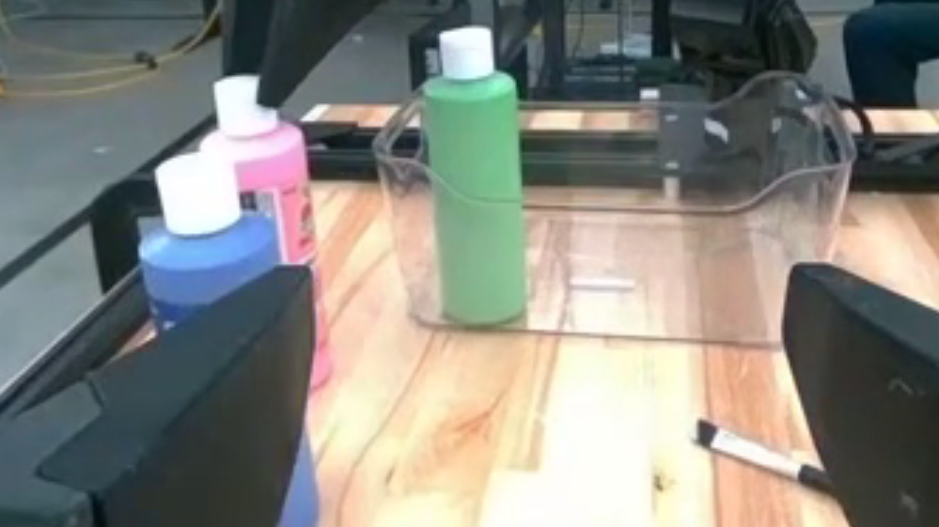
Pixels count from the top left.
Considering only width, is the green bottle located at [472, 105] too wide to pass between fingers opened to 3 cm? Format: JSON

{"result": true}

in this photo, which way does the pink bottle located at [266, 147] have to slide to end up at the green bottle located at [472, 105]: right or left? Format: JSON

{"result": "right"}

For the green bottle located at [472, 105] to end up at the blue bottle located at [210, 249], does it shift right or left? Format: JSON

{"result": "left"}

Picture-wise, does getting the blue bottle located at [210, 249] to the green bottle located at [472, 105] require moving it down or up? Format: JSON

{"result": "up"}

